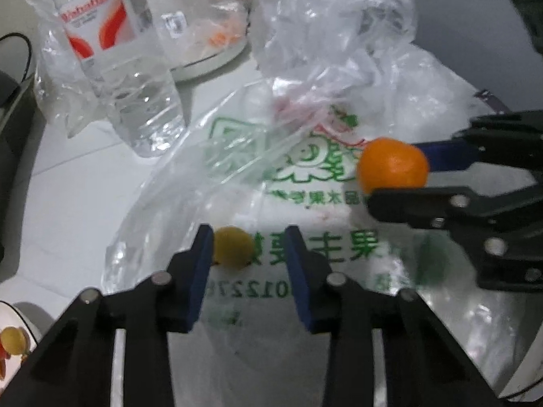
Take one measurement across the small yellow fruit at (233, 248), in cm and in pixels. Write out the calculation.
Real size ≈ 2.5 cm
Opposite edges: (233, 269), (235, 226)
Size in pixels = sqrt((235 - 233)^2 + (269 - 226)^2) = 43 px
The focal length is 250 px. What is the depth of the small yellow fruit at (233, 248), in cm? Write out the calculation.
Depth = focal length * real size / size in pixels = 250 * 2.5 / 43 = 14.5 cm
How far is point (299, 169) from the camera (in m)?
0.183
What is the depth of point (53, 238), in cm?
17.3
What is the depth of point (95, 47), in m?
0.130
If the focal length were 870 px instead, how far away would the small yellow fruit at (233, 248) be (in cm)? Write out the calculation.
Depth = focal length * real size / size in pixels = 870 * 2.5 / 43 = 50.6 cm
